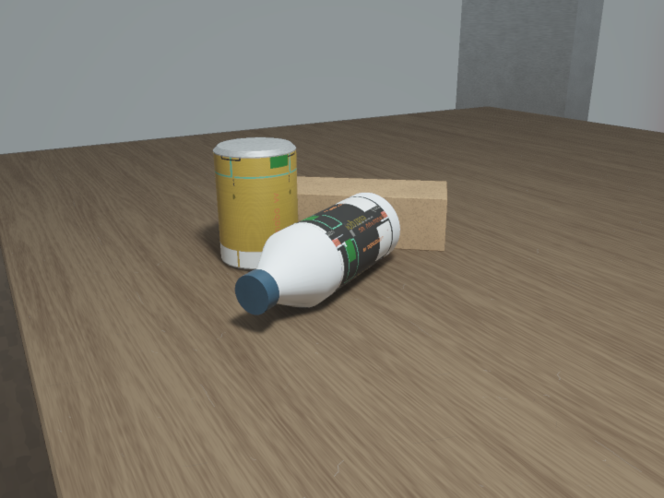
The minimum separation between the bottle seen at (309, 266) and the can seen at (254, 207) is 2 cm.
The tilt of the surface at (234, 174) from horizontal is 90 deg.
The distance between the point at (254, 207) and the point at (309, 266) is 11 cm.
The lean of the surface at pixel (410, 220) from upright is 0 deg.
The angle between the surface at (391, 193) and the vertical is 88 deg.
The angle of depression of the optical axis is 21 deg.
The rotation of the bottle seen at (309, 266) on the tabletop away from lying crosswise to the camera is 59 deg.
